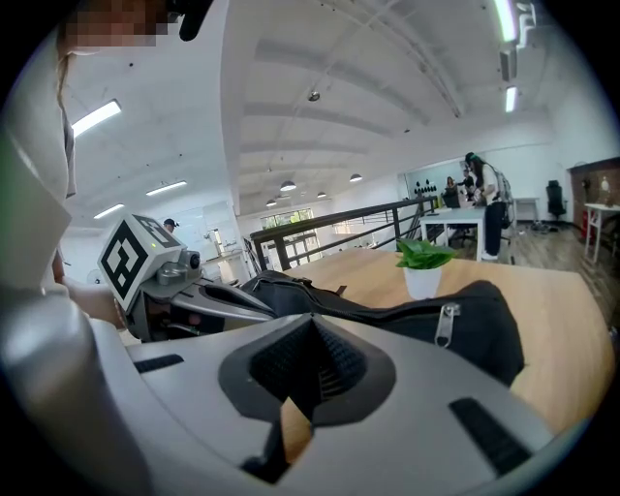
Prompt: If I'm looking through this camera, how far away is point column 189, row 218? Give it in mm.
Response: It's roughly 4106 mm from the lens.

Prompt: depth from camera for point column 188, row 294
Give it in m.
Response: Its depth is about 0.116 m.

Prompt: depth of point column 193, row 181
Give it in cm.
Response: Maybe 384.8 cm.

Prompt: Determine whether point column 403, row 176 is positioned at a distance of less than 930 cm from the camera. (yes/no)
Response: Yes.

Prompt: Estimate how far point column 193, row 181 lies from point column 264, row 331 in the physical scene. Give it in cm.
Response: I get 581.1 cm.

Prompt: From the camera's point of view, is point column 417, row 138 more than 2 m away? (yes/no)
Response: Yes.

